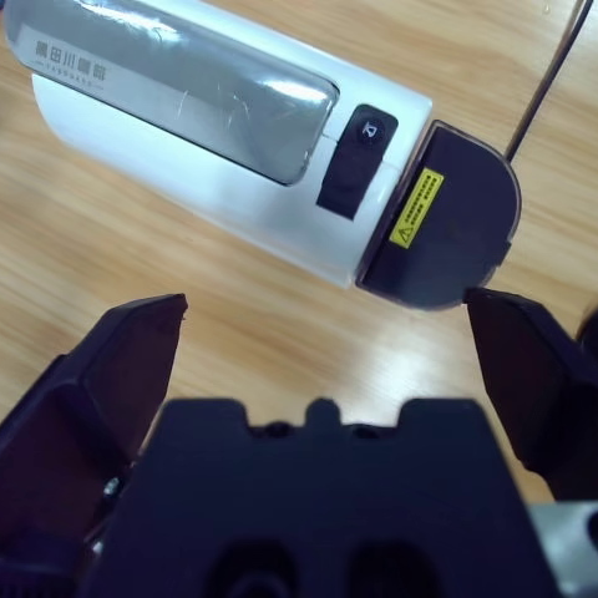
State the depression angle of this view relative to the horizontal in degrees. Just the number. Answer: 81
